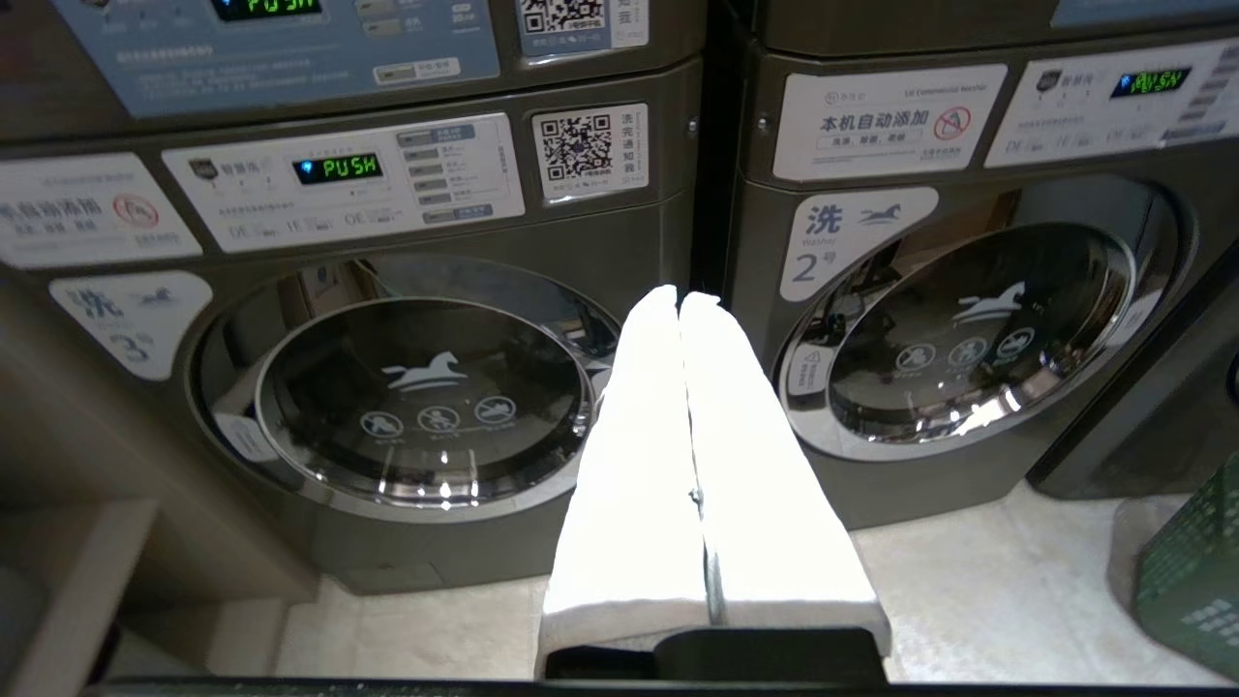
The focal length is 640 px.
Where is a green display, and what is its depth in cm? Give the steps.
Pixel: (324, 170)
Edge pixels: (296, 173), (379, 165)
Size in the image = √((379 − 296)² + (173 − 165)²) = 83 px
Physical size ≈ 7.0 cm
Depth = focal length × physical size ÷ size in the image = 640 × 7.0 ÷ 83 = 54.0 cm
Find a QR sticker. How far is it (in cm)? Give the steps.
Pixel: (595, 138)
Edge pixels: (539, 157), (648, 144)
Size in the image = √((648 − 539)² + (157 − 144)²) = 110 px
Physical size ≈ 9.9 cm
Depth = focal length × physical size ÷ size in the image = 640 × 9.9 ÷ 110 = 57.6 cm
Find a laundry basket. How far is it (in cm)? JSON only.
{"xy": [1189, 560], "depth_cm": 105.8}
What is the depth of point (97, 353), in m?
0.701
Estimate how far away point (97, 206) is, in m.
0.546
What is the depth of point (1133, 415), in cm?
109.7
